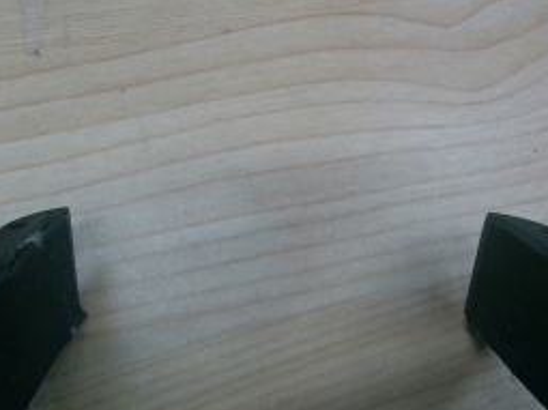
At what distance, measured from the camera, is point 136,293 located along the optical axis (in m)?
0.099

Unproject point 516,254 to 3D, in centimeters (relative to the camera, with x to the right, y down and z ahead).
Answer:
(4.0, 0.8, 8.1)

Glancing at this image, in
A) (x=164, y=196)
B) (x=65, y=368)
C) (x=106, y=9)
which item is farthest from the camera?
(x=106, y=9)

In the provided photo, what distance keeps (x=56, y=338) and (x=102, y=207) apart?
3.8cm

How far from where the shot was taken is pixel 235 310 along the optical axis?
0.100 metres

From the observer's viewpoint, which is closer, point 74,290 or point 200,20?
point 74,290

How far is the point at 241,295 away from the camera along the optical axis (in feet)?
0.332

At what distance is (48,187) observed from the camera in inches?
4.30

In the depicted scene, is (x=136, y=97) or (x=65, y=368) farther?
(x=136, y=97)

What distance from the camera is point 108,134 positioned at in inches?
4.65

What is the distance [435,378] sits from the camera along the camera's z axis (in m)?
0.097

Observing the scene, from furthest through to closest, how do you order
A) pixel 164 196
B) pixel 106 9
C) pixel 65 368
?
1. pixel 106 9
2. pixel 164 196
3. pixel 65 368

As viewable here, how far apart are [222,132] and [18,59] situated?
0.210 feet

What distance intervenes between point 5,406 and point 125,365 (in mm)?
30

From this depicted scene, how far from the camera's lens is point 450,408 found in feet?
0.310

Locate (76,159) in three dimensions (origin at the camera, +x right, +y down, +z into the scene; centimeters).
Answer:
(-5.0, -1.1, 11.4)

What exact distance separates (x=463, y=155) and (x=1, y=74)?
126mm

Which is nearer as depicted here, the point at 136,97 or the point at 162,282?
the point at 162,282

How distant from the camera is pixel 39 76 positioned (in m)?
0.125

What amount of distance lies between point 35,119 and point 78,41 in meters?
0.029

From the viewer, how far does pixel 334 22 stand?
0.470 ft

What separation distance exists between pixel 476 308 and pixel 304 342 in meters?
0.037

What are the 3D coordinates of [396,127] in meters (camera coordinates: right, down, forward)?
(0.032, -0.020, 0.126)
